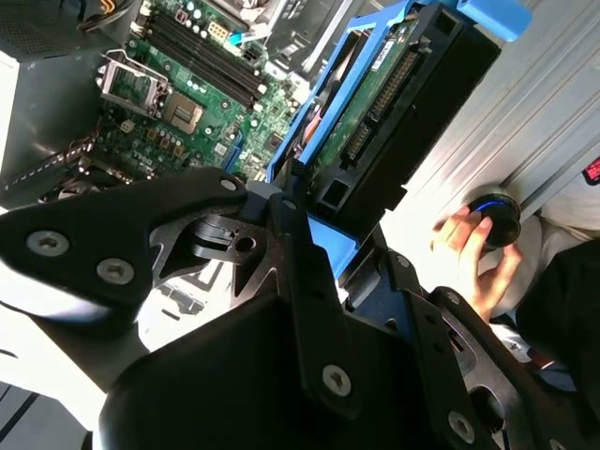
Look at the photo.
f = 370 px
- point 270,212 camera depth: 0.113 m.
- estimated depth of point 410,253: 0.519 m.
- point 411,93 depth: 0.115 m.
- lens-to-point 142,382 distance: 0.058 m.
